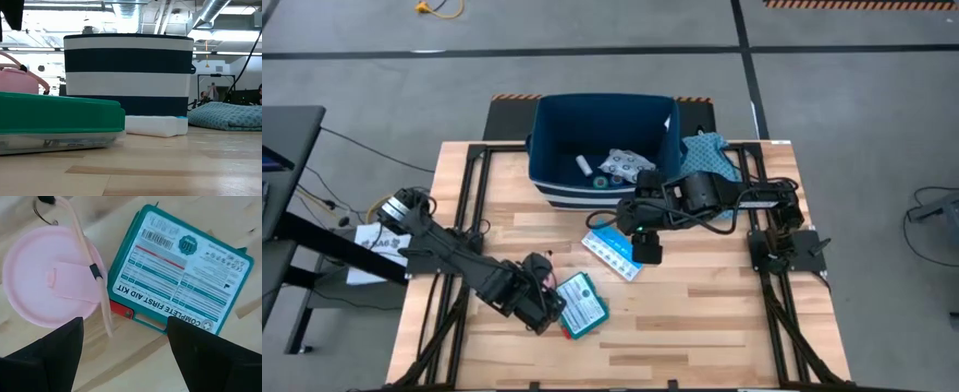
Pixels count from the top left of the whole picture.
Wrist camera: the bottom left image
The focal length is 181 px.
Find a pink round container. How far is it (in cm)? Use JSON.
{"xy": [52, 275], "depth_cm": 15.8}
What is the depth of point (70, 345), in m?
0.080
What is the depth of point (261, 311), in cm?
26.2
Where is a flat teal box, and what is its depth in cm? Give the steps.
Pixel: (183, 271)
Edge pixels: (151, 328), (199, 230)
Apparent size = √((199 − 151)² + (328 − 230)²) = 109 px
Physical size ≈ 12.7 cm
Distance = focal length × physical size ÷ apparent size = 181 × 12.7 ÷ 109 = 21.1 cm
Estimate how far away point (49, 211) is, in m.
0.234
